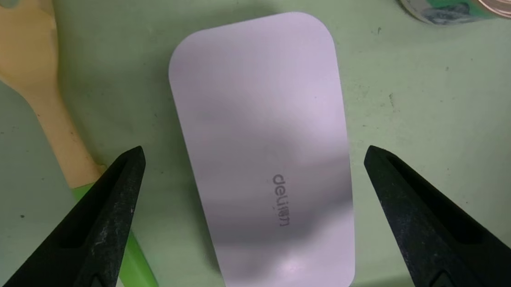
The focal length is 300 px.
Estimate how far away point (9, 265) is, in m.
0.145
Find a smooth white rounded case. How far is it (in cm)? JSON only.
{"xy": [263, 160], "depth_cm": 11.3}
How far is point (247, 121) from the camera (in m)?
0.109
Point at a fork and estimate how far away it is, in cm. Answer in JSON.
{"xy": [52, 128], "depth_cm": 11.6}
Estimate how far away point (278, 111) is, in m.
0.110
